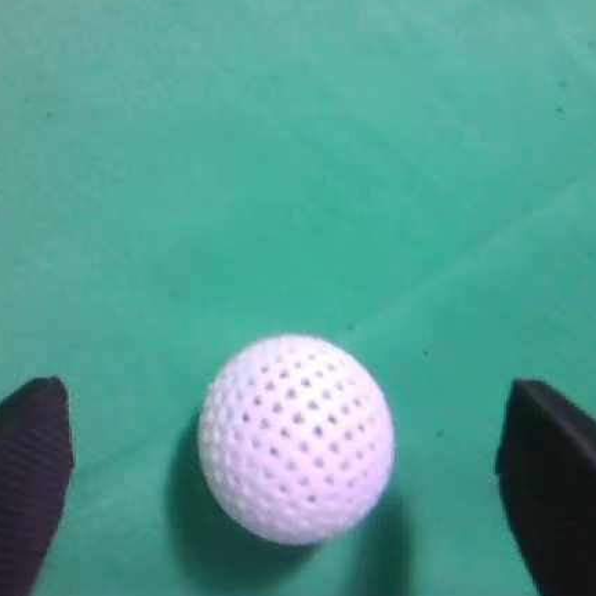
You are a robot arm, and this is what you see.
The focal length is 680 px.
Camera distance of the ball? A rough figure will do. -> ~12 cm
